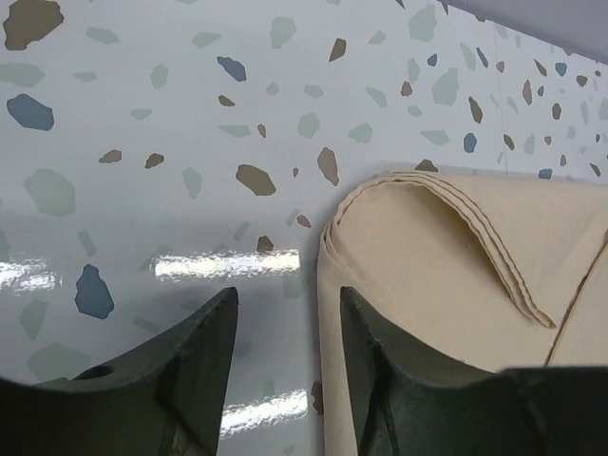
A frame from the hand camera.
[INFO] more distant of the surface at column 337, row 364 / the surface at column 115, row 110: surface at column 337, row 364
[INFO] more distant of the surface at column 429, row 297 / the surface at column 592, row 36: surface at column 592, row 36
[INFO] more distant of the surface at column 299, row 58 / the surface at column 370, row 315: surface at column 299, row 58
